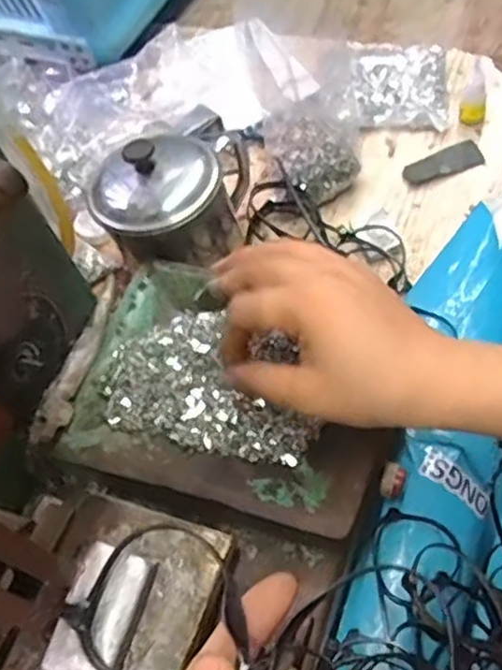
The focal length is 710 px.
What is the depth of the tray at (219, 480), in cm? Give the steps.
Endpoints: (71, 353), (358, 517)
Actual size ≈ 21.1 cm
Size in pixels = √((358 - 71)² + (517 - 353)²) = 331 px
Depth = focal length × actual size / size in pixels = 710 × 21.1 / 331 = 45.3 cm
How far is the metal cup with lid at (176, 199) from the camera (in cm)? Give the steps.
Endpoints: (85, 190), (246, 190)
Actual size ≈ 12.7 cm
Size in pixels = 246 - 85 = 161 px
Depth = focal length × actual size / size in pixels = 710 × 12.7 / 161 = 56.0 cm
